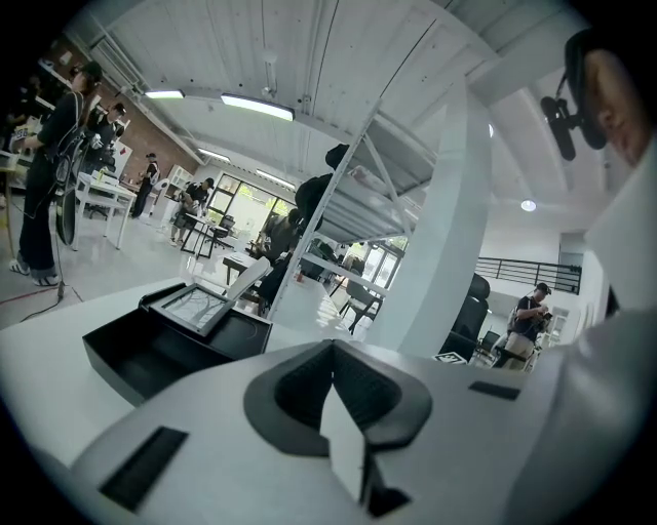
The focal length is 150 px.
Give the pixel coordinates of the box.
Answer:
(134, 354)

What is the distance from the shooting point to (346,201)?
0.955m

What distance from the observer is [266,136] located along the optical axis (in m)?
2.580

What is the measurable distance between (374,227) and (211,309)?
1.166m

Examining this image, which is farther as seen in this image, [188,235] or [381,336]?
[188,235]

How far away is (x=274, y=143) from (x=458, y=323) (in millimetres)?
4101

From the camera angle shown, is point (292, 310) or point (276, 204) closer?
point (292, 310)

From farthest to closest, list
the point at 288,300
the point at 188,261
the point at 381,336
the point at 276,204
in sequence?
the point at 276,204
the point at 188,261
the point at 288,300
the point at 381,336

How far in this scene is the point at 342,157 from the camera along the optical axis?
86.7 cm

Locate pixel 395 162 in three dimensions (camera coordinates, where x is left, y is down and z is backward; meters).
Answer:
(-0.465, -0.699, -0.907)

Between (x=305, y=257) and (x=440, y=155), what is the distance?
0.926m

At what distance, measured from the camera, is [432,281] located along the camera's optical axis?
1.574ft

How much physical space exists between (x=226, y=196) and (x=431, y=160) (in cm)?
481.9

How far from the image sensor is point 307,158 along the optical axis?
2963 mm

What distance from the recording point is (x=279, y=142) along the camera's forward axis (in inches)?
104.68

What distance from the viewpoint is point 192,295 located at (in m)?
0.262

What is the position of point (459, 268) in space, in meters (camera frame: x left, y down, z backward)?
(-0.510, 0.018, -0.497)

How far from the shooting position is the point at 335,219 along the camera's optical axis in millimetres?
1454
